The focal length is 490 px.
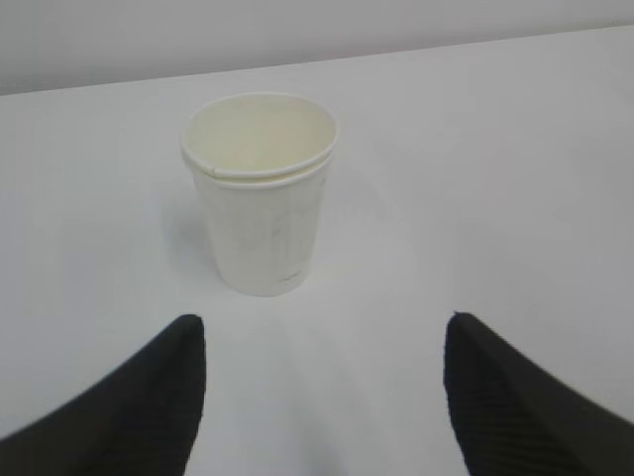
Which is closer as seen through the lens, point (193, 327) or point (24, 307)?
point (193, 327)

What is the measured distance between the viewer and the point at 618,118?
0.433m

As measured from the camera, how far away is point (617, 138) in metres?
0.406

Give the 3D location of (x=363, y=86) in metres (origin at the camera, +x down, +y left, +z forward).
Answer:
(-0.126, -0.043, 0.457)

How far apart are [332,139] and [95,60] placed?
0.323 metres

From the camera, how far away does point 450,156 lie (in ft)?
1.226

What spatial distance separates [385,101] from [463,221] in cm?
16.5

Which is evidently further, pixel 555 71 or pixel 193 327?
pixel 555 71

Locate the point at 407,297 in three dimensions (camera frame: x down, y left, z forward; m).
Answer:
(0.041, -0.049, 0.265)

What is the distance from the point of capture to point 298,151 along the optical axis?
0.803ft

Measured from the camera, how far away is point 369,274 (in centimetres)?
27.7

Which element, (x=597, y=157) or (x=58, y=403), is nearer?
(x=58, y=403)

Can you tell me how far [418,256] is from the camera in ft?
0.950

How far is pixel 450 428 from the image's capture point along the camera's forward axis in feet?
0.687

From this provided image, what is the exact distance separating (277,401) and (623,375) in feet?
0.539

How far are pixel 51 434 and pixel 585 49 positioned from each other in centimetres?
63.1

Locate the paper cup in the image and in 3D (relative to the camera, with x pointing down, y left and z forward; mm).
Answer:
(263, 192), at (-12, 23, 205)

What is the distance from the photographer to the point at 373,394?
220mm
